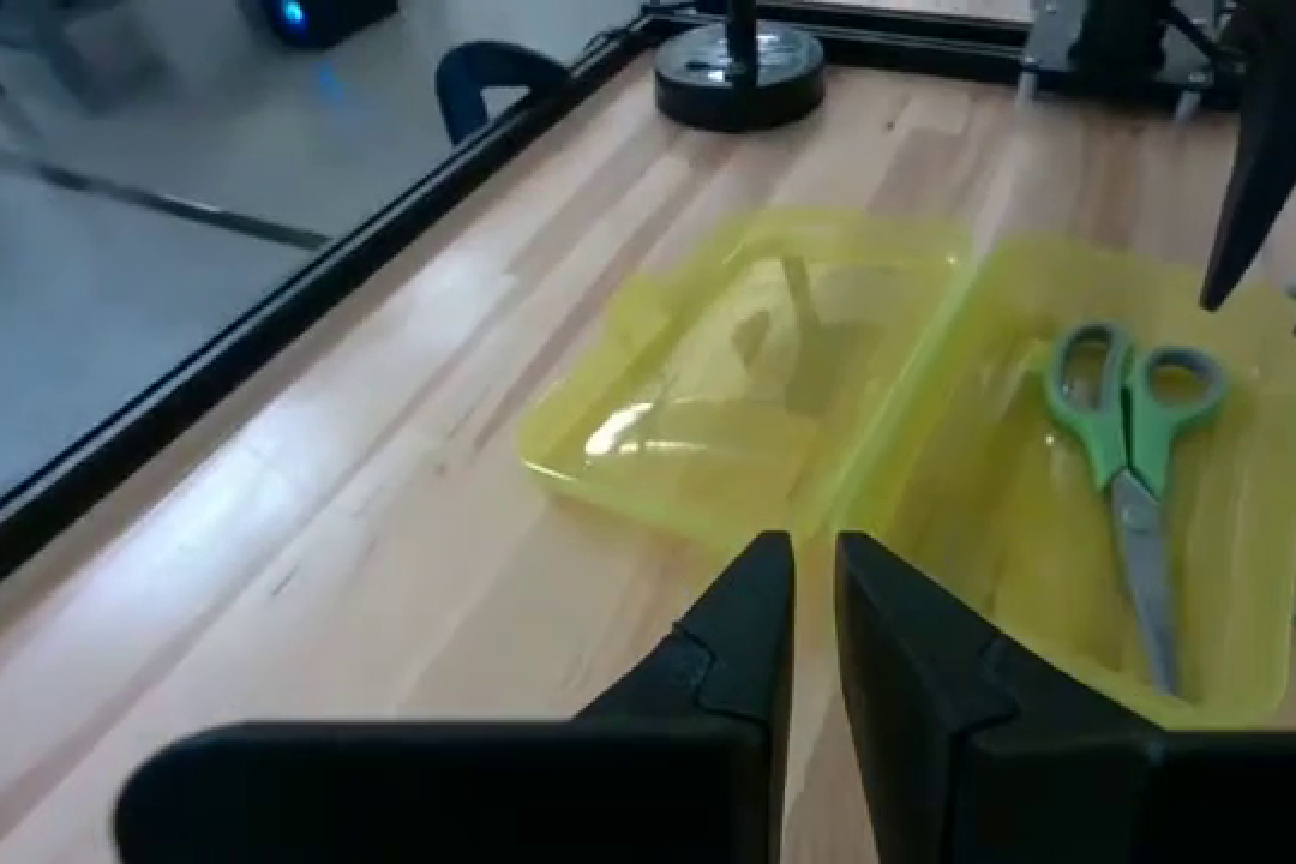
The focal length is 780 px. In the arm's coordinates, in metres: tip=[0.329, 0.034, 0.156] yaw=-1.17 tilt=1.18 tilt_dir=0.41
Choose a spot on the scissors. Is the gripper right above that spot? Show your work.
Scissors: at (1134, 469)
Spot straight below the gripper: below the image
Error right in the image ≈ 0.140 m
Error up in the image ≈ 0.154 m
Image right, in the arm's axes = (cos(yaw), sin(yaw)) = (cos(-1.17), sin(-1.17)) = (0.390, -0.921)
Image up, in the arm's axes = (-sin(yaw), cos(yaw)) = (0.921, 0.390)
Move = error right × image right + error up × image up = 0.140 × (0.390, -0.921) + 0.154 × (0.921, 0.390) = (0.196, -0.069) m
Goal = tip + move = (0.329, 0.034) + (0.196, -0.069) = (0.525, -0.035) m
Distance to move = √(0.196² + (-0.069)²) = 0.208 m
Lined up (within 0.02 m)? 0.208 ≥ 0.02, so no
